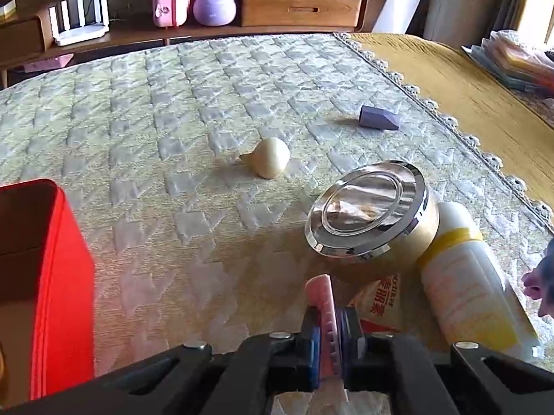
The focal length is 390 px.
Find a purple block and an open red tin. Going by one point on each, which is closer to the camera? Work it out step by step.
Purple block: at (378, 117), depth: about 34.4 cm
Open red tin: at (60, 272), depth: about 14.8 cm
Comparison: 14.8 < 34.4
Closer to the camera: open red tin
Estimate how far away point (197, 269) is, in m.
0.220
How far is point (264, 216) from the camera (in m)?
0.257
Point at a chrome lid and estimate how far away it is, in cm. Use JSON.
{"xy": [370, 207], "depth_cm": 21.3}
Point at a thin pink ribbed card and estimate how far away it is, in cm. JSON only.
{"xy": [322, 298], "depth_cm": 13.3}
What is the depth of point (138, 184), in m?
0.262
